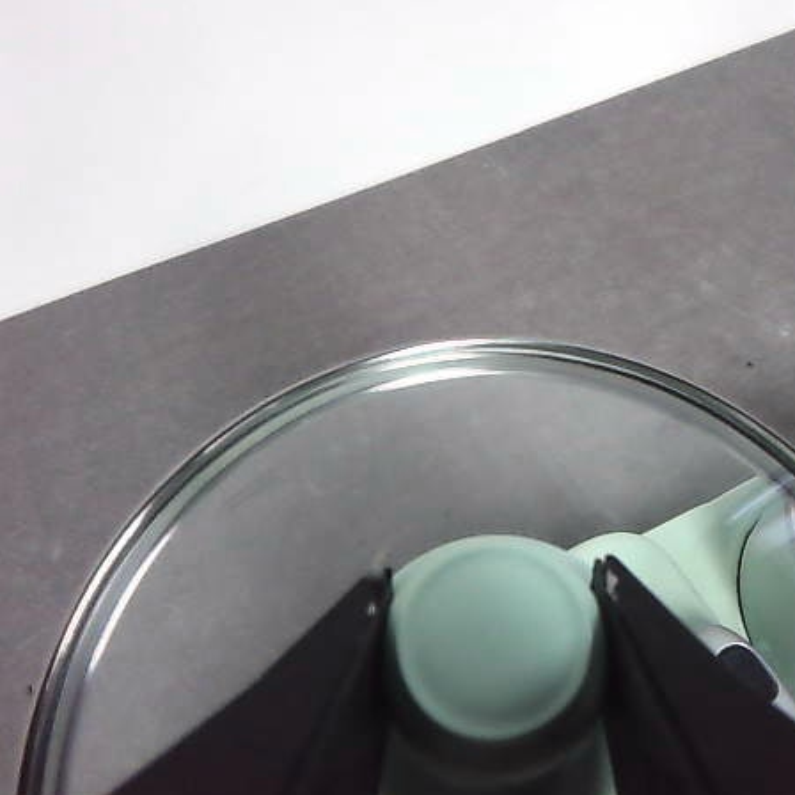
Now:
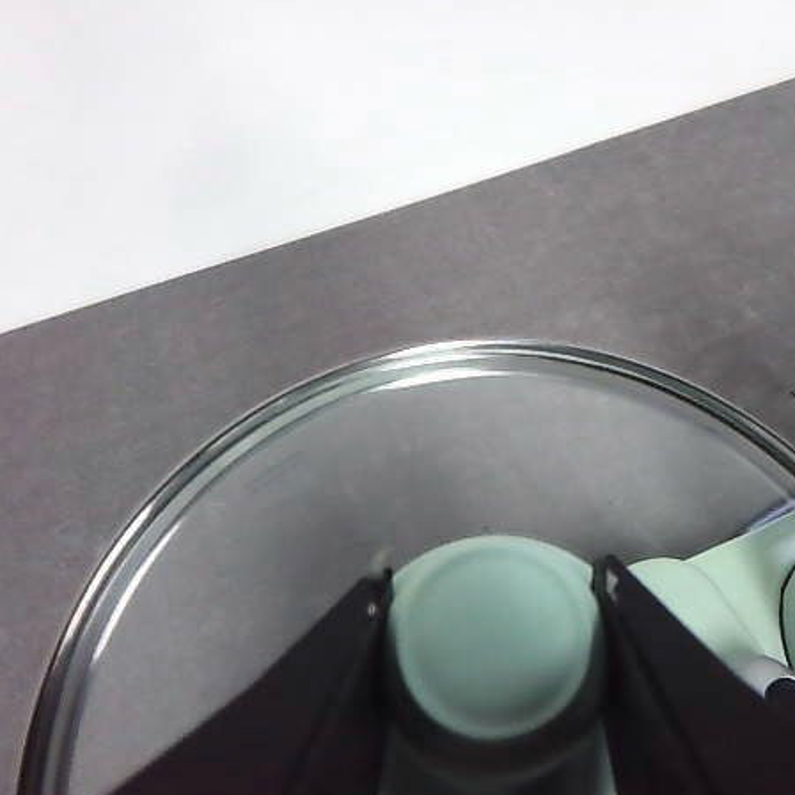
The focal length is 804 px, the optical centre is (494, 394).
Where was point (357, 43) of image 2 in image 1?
[295, 27]
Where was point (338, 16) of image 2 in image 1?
[273, 1]
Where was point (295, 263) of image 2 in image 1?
[247, 255]
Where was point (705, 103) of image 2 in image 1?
[656, 77]
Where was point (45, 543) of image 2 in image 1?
[0, 550]
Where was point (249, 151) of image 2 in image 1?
[191, 143]
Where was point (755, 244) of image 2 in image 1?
[708, 216]
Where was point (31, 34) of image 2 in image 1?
out of view
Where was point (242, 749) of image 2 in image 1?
on the gripper
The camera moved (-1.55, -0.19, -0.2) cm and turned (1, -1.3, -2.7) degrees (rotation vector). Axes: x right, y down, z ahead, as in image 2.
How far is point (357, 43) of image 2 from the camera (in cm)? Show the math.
Same point in image 1: (295, 27)
Lens distortion: small
With the camera's turn undone = (295, 27) rotated by (-1, 1.3, 2.7) degrees = (333, 37)
Parallax in x = 333 - 357 = -24 px
Pixels from centre = 333 - 494 = -161 px
Depth = (focal length * move right - pixels from centre * move ahead) / parallax = (804 * (-1.55) - (-161) * (-0.2)) / (-24) = (-1246.2 - 32.2) / (-24) = -1278.4 / (-24) = 53.3 cm
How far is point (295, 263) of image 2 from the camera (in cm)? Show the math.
Same point in image 1: (247, 255)
Lens distortion: small
With the camera's turn undone = (247, 255) rotated by (-1, 1.3, 2.7) degrees = (274, 259)
Parallax in x = 274 - 295 = -21 px
Pixels from centre = 274 - 494 = -220 px
Depth = (focal length * move right - pixels from centre * move ahead) / parallax = (804 * (-1.55) - (-220) * (-0.2)) / (-21) = (-1246.2 - 44) / (-21) = -1290.2 / (-21) = 61.4 cm
